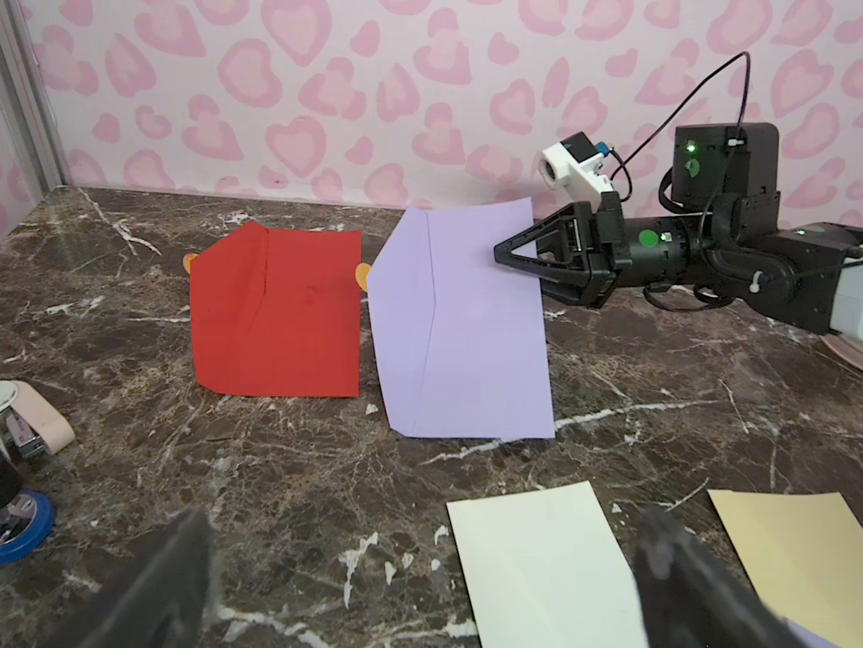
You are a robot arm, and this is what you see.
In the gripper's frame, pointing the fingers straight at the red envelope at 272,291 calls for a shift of 14 cm to the left and 15 cm down.
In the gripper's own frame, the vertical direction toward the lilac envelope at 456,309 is down.
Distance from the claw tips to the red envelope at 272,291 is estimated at 39 cm.
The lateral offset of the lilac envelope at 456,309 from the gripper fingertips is 3 cm to the right.
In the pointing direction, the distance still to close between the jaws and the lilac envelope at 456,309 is 29 cm.
